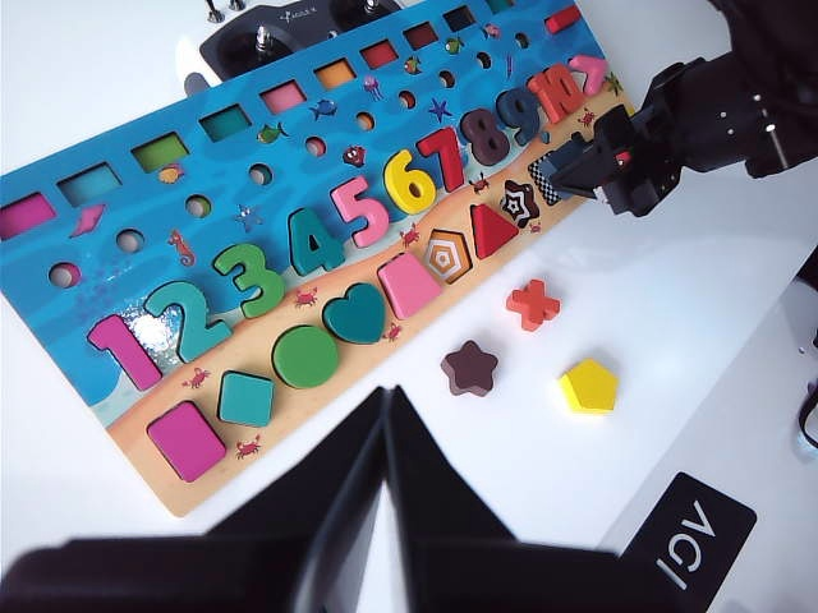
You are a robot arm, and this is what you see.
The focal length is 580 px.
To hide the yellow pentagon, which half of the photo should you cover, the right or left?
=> Right.
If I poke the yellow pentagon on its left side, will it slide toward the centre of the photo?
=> No.
